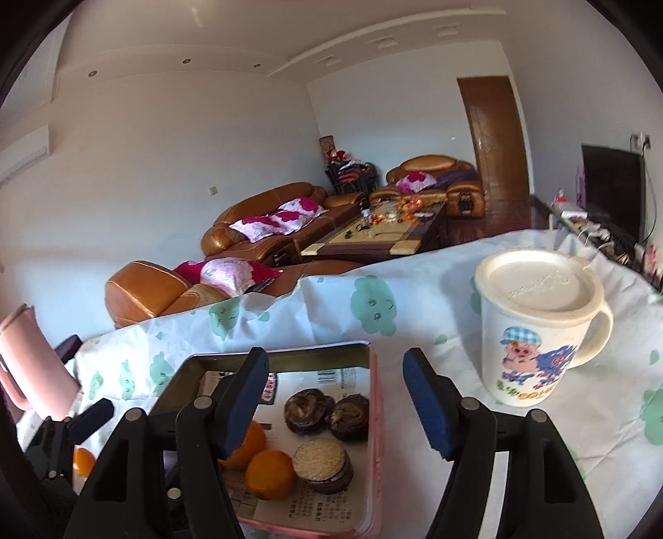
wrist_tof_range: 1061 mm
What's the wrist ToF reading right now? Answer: 1061 mm
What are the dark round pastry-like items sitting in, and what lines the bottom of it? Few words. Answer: a rectangular tray lined with printed paper
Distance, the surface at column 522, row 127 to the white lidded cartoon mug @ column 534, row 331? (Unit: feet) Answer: 14.6 ft
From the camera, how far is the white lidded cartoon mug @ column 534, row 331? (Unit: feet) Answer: 0.4 ft
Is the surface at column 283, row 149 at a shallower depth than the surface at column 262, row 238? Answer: No
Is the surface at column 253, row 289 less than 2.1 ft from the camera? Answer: No
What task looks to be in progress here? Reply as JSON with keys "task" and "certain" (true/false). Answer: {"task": "gripper reaching over a tabletop, possibly to handle nearby items", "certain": false}
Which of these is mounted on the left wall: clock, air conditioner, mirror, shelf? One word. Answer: Air conditioner
